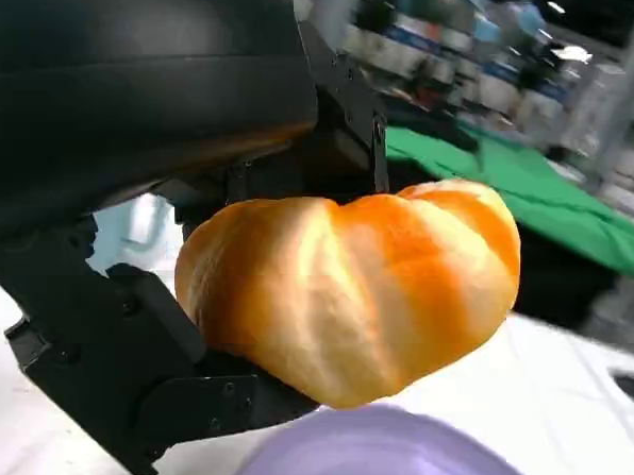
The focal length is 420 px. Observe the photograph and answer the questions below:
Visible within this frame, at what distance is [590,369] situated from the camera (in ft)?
1.423

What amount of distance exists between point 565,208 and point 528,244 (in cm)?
8.5

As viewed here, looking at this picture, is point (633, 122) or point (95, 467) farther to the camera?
point (633, 122)

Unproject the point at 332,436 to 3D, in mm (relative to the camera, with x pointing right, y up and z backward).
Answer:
(9, -115, -238)

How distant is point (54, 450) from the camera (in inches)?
8.01

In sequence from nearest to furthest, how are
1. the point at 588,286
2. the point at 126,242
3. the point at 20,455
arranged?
the point at 20,455 → the point at 126,242 → the point at 588,286

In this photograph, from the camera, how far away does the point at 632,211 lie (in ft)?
3.576

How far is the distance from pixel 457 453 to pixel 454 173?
19.45 inches

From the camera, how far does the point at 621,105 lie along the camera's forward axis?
1.070 m

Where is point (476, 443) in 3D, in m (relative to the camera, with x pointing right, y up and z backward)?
(0.095, -0.124, -0.246)

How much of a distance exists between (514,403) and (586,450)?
0.196ft

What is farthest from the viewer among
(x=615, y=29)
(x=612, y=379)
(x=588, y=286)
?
(x=615, y=29)

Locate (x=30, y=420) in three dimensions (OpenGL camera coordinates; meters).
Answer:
(-0.146, -0.094, -0.213)

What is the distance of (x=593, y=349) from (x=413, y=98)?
33.33 inches

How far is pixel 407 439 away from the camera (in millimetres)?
249

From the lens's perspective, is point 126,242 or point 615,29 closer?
point 126,242

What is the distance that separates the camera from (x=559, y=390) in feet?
1.245

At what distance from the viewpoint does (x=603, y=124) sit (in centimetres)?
113.1

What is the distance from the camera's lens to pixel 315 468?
22.5cm

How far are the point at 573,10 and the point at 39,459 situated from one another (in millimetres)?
4507

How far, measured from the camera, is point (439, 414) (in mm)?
305

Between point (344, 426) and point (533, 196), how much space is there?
579mm

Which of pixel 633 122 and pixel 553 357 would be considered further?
pixel 633 122
